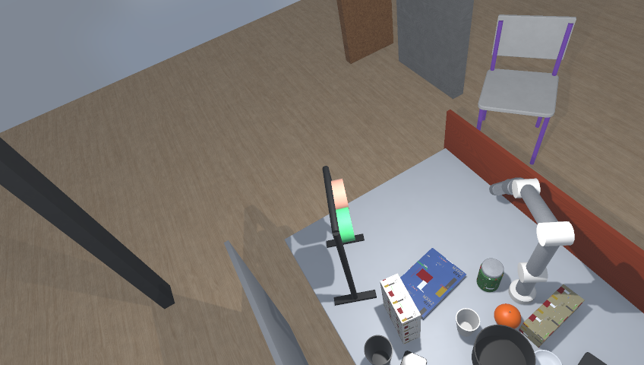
| viewer distance to the box near (401, 309) | 1.2 meters |
| distance from camera to the spot at (329, 205) | 1.1 meters |
| range to the cup near (378, 350) | 1.3 meters |
| the spot at (379, 354) depth (from camera) | 1.3 meters |
